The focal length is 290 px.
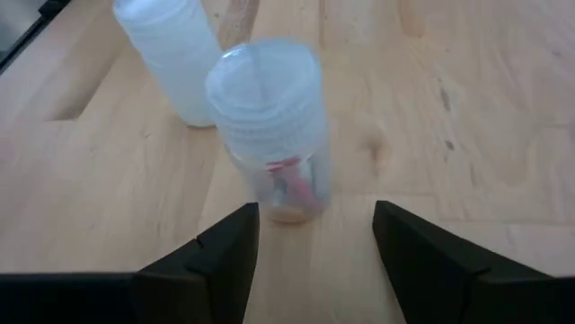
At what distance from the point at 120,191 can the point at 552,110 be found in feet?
0.68

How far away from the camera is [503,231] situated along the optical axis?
104mm

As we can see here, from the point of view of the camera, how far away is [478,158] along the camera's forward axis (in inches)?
4.76

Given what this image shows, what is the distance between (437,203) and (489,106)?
0.06m

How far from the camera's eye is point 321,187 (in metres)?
0.11

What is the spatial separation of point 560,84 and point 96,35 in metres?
0.31

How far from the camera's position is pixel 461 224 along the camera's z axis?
4.24 inches

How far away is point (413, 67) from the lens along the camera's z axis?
156 millimetres

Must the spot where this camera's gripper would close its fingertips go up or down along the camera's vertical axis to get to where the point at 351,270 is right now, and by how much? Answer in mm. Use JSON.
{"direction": "down", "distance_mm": 21}

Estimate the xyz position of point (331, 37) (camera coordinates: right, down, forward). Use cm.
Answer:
(2.6, -7.9, 18.2)

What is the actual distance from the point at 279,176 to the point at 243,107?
27mm

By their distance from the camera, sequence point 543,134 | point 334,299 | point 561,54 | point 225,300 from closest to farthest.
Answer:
point 225,300 → point 334,299 → point 543,134 → point 561,54

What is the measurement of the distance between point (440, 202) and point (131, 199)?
13.9 centimetres

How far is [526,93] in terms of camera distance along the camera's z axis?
0.14 m

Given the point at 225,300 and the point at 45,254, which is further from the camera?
the point at 45,254

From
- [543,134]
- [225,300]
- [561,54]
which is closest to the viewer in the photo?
[225,300]

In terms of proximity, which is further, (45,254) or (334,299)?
(45,254)

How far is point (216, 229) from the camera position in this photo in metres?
0.08

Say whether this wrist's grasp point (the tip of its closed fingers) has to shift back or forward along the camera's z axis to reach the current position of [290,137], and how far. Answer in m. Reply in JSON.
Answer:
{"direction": "back", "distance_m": 0.027}

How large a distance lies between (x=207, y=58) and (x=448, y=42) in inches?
5.25

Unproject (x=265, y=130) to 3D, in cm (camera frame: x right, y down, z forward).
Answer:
(-0.7, -0.9, 7.9)

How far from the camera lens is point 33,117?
0.19m

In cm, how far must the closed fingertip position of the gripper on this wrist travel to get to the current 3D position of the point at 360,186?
2.6

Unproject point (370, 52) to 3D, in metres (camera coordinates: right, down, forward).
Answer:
(0.048, -0.064, 0.168)

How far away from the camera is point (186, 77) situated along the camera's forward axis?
0.13 m

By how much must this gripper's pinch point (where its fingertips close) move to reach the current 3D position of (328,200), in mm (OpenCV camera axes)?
(5, -3, 9)
